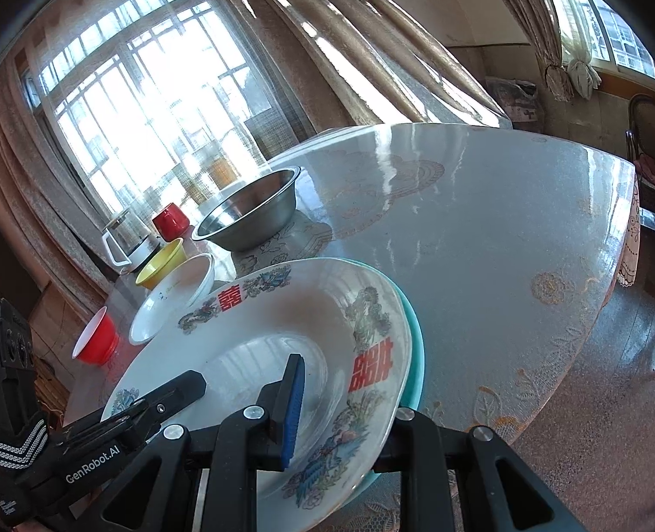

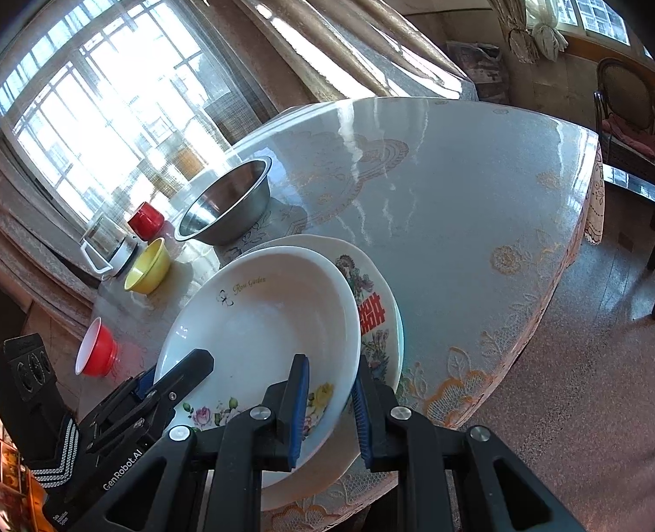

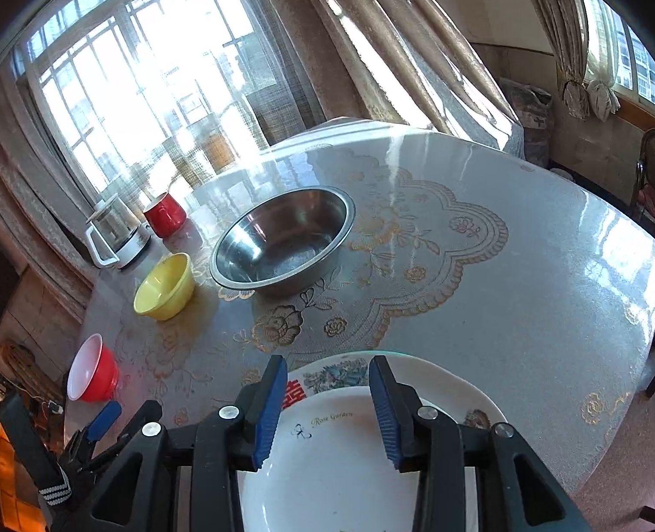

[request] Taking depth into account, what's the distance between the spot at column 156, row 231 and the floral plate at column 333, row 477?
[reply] 62.4 cm
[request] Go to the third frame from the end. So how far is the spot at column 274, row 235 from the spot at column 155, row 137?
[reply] 111.1 cm
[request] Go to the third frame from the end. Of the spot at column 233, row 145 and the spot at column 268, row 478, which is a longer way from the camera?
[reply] The spot at column 233, row 145
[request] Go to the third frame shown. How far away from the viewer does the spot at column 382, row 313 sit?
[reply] 23.6 cm
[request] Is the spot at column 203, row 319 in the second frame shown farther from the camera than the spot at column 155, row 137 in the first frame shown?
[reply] No
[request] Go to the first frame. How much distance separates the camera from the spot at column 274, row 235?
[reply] 33.7 cm
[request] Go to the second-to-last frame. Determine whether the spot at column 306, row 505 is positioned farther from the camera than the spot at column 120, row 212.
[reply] No
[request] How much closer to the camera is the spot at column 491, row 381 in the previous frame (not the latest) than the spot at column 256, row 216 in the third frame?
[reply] 21.9 cm
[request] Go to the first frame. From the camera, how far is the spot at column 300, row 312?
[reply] 15.8 cm
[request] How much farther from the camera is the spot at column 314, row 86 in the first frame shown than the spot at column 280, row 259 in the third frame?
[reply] 60.5 cm
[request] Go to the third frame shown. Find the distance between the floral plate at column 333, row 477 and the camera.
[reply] 13.4 cm
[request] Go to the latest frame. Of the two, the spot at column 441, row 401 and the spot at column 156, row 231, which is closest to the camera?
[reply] The spot at column 441, row 401
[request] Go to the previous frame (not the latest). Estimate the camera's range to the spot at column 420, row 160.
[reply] 28.9 cm
